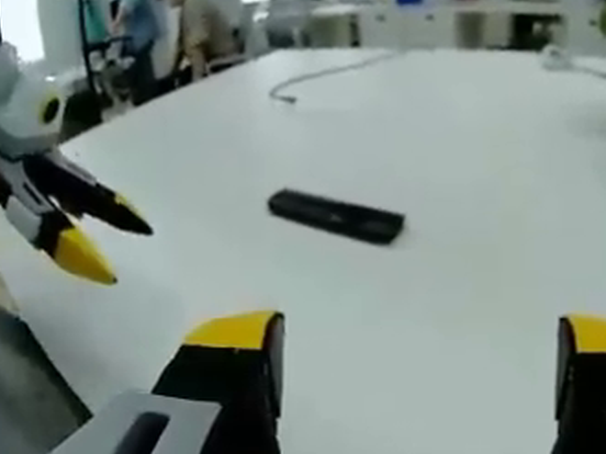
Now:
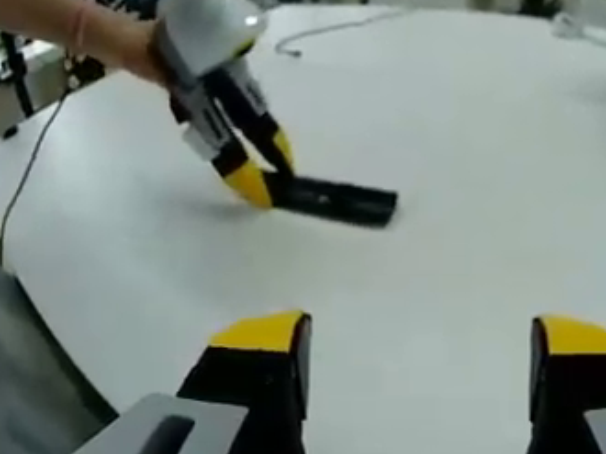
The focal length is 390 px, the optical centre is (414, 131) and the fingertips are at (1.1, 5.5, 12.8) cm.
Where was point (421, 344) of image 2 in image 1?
[428, 357]
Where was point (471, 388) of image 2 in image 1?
[477, 399]
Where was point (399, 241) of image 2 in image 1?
[403, 261]
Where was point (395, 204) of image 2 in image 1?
[401, 226]
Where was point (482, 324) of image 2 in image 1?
[486, 339]
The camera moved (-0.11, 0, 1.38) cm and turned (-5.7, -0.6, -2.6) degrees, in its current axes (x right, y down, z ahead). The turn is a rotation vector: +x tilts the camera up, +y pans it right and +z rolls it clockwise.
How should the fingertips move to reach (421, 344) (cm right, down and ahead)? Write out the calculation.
In image 1: (428, 357)
Lens distortion: too large to triangulate
Estimated depth ≈ 21.3 cm
Right of the camera ≈ 0.4 cm
Down from the camera ≈ 13.0 cm
Offset = (right, down, depth) - fingertips = (0.4, 13.0, 21.3) - (1.1, 5.5, 12.8) = (-0.7, 7.5, 8.5) cm
Between the fingers? no
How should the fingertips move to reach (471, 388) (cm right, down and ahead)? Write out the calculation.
In image 1: (477, 399)
Lens distortion: too large to triangulate
Estimated depth ≈ 18.4 cm
Right of the camera ≈ 3.2 cm
Down from the camera ≈ 14.5 cm
Offset = (right, down, depth) - fingertips = (3.2, 14.5, 18.4) - (1.1, 5.5, 12.8) = (2.1, 9.0, 5.6) cm
Between the fingers? no
